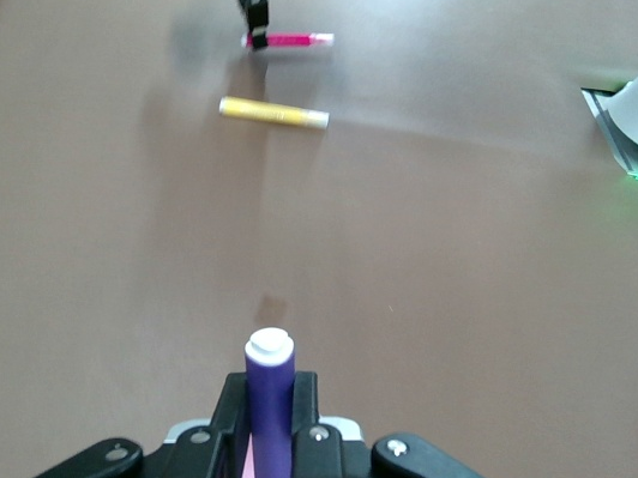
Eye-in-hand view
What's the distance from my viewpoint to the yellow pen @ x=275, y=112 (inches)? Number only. 22.8
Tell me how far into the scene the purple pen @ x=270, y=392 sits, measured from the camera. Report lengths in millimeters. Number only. 143
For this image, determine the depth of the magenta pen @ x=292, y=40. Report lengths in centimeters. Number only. 67.0
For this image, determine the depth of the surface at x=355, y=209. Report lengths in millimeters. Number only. 528
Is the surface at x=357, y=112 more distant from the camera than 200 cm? No
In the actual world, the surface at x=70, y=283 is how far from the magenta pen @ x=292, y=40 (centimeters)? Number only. 46.1
